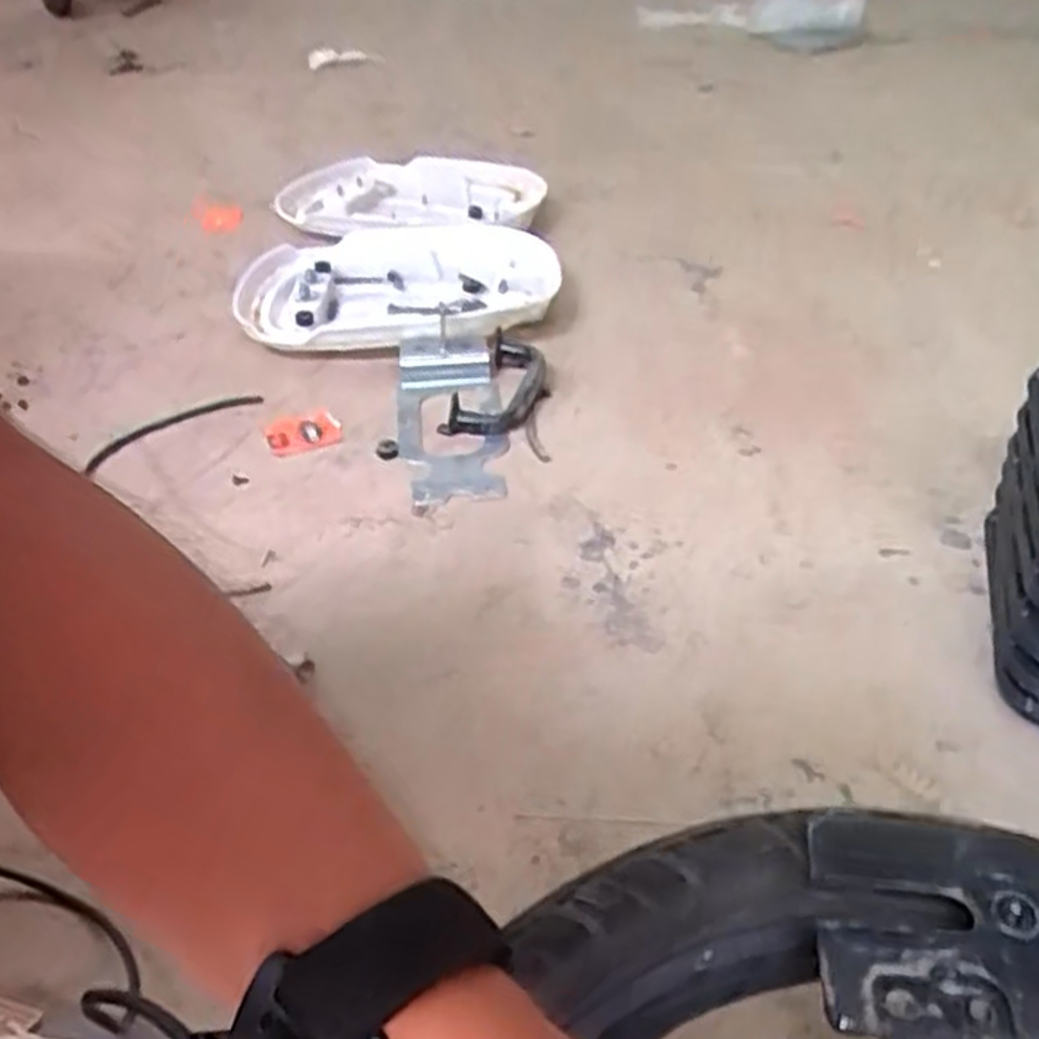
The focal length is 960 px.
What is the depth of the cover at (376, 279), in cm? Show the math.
Opposite edges: (231, 299), (562, 276)
Actual size ≈ 38.3 cm
Size in the image = √((562 - 231)² + (299 - 276)²) = 332 px
Depth = focal length × actual size / size in the image = 960 × 38.3 / 332 = 110.7 cm
